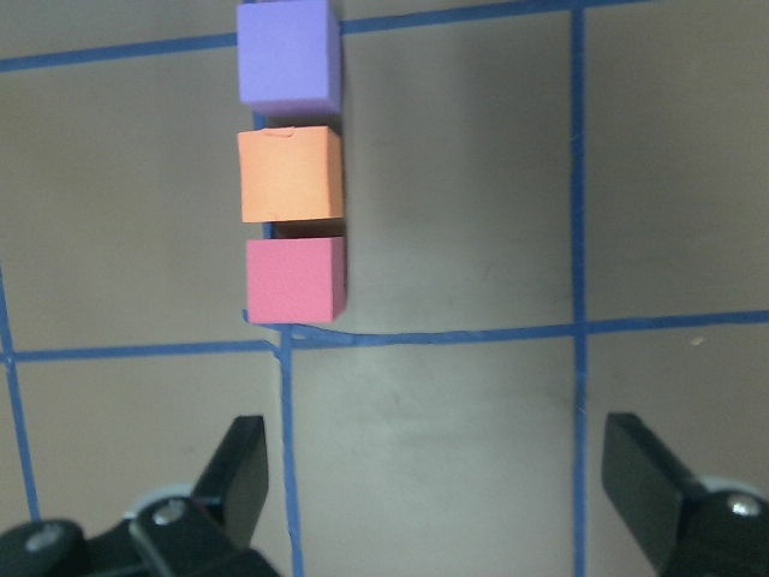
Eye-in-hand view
Should you shift left or right to be lined up with the purple block near (290, 42)?
a: right b: left
b

Fingertips to the orange block near (290, 165), what's the distance?
a: 26.4 centimeters b: 47.1 centimeters
a

Determine, in the wrist camera frame, whether the TCP must shift up or down to point straight at the purple block near (290, 42).
a: up b: down
a

how far do the fingers have to go forward to get to the purple block near (290, 42)
a: 3.0 centimeters b: 23.9 centimeters c: 6.0 centimeters d: 12.0 centimeters
b

